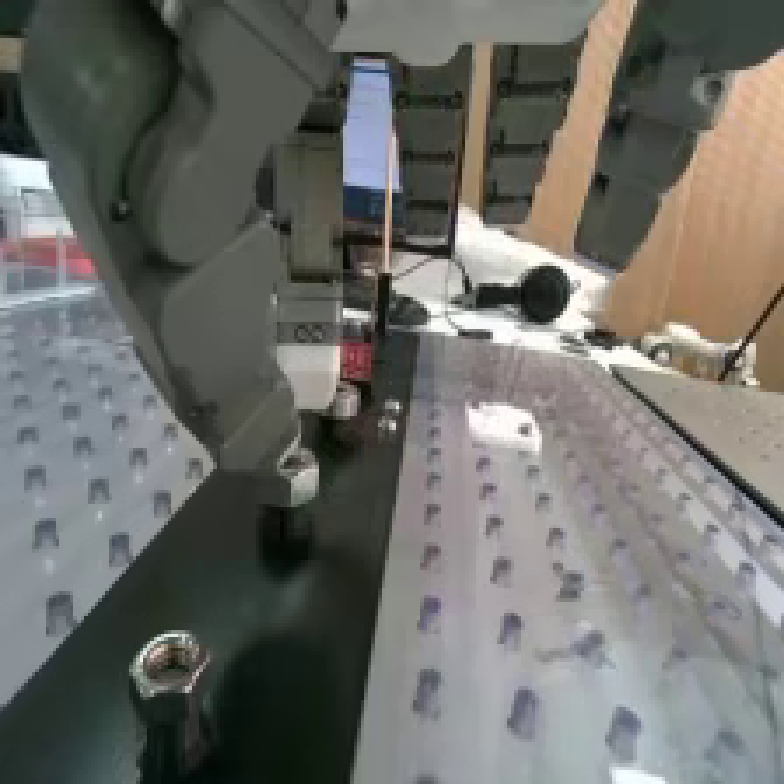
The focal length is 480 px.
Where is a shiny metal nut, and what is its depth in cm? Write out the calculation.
Position in the image: (166, 677)
Opposite edges: (131, 677), (204, 677)
Span in the image = 204 − 131 = 73 px
Real span ≈ 1.2 cm
Distance from the camera = focal length × real span / span in the image = 480 × 1.2 / 73 = 7.9 cm
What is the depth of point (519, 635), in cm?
13.6
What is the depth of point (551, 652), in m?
0.132
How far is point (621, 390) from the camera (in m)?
0.384
